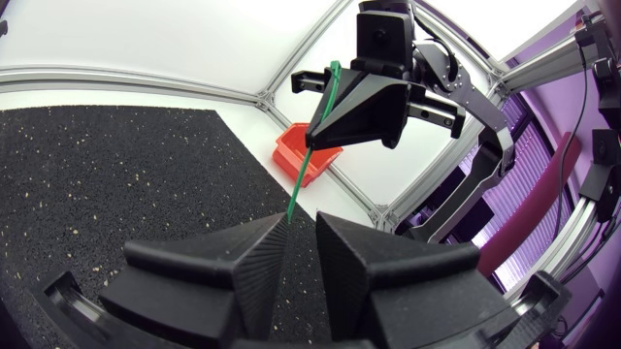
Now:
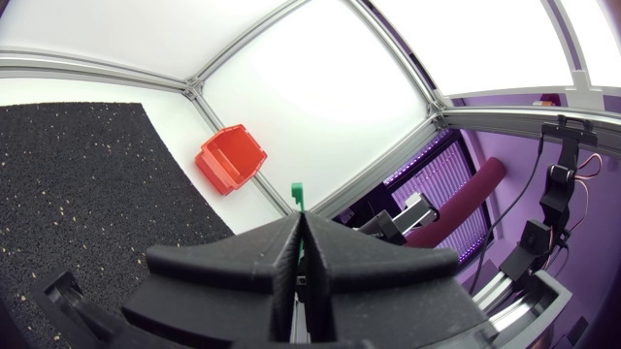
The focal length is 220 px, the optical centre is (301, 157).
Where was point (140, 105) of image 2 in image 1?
[214, 111]
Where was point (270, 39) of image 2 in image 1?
[325, 44]
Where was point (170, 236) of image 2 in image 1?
[243, 210]
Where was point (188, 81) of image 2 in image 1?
[259, 95]
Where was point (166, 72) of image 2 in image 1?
[236, 87]
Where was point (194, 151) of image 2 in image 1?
[271, 148]
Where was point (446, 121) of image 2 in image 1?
[508, 87]
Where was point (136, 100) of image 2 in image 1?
[210, 108]
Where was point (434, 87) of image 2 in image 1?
[487, 56]
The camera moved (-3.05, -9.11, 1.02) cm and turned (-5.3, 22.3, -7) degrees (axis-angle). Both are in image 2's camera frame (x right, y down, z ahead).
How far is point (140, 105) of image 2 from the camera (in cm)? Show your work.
In image 1: (214, 111)
Lens distortion: too large to triangulate
Depth by eye ≈ 42.7 cm
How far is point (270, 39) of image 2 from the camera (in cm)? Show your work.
In image 1: (325, 44)
Lens distortion: too large to triangulate
Depth by eye ≈ 76.9 cm
